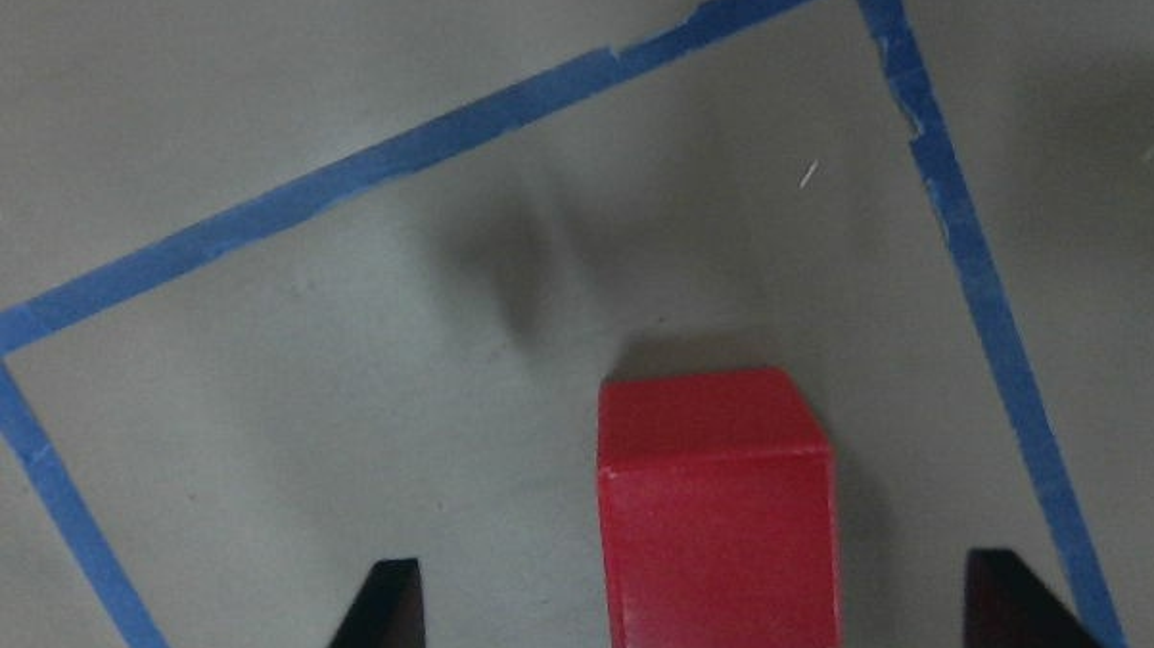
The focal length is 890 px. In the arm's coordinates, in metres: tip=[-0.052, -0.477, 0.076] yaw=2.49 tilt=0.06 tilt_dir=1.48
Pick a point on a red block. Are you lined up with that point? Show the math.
Red block: pixel (714, 461)
Spot straight below the gripper: (675, 510)
Offset right in the picture ≈ 0.008 m
Offset up in the picture ≈ 0.010 m
Picture right, in the arm's axes = (cos(yaw), sin(yaw)) = (cos(2.49), sin(2.49)) = (-0.795, 0.606)
Picture up, in the arm's axes = (-sin(yaw), cos(yaw)) = (-0.606, -0.795)
Move = offset right × picture right + offset up × picture up = 0.008 × (-0.795, 0.606) + 0.010 × (-0.606, -0.795) = (-0.012, -0.003) m
Goal = tip + move = (-0.052, -0.477) + (-0.012, -0.003) = (-0.064, -0.480) m
Distance to move = √((-0.012)² + (-0.003)²) = 0.012 m
Lined up (within 0.02 m)? 0.012 < 0.02, so yes
